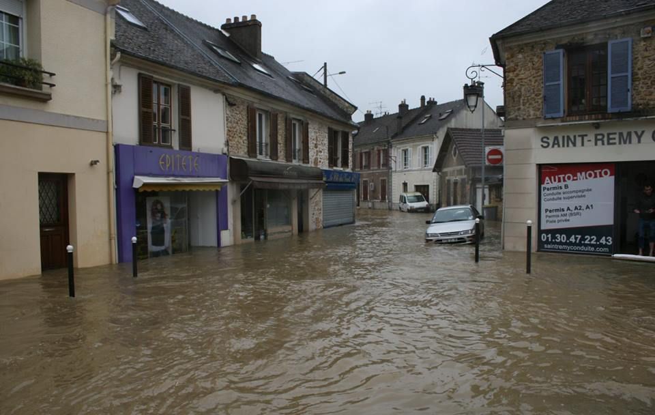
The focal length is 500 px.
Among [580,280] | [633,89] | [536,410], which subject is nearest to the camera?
[536,410]

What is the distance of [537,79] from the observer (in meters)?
12.5

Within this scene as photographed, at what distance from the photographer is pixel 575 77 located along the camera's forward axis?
1223cm

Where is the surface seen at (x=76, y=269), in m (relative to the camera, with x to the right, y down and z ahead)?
(-5.29, 1.30, 10.57)

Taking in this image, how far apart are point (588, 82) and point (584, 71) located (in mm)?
306

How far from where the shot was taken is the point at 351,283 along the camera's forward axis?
9500 millimetres

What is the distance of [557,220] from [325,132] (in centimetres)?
1233

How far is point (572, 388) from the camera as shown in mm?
4496

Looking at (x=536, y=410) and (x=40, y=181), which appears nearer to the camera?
(x=536, y=410)

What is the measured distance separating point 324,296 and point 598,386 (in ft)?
15.0

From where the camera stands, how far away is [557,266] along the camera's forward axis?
36.2ft

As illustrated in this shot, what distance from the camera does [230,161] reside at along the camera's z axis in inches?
624

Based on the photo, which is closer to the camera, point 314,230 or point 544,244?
point 544,244

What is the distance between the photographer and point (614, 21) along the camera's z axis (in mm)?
11422

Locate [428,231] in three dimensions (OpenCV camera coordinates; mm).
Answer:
(3189, 741, 15812)

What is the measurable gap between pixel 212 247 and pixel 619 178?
11.2 metres

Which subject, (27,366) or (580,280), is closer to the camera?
(27,366)

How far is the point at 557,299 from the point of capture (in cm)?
791

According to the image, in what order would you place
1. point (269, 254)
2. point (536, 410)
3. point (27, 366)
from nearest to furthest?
1. point (536, 410)
2. point (27, 366)
3. point (269, 254)

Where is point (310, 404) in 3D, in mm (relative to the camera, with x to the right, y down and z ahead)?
(-147, 1668, 4258)

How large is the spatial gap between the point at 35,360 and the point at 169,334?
146 centimetres

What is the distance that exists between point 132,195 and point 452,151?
2386 centimetres

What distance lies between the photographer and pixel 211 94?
595 inches
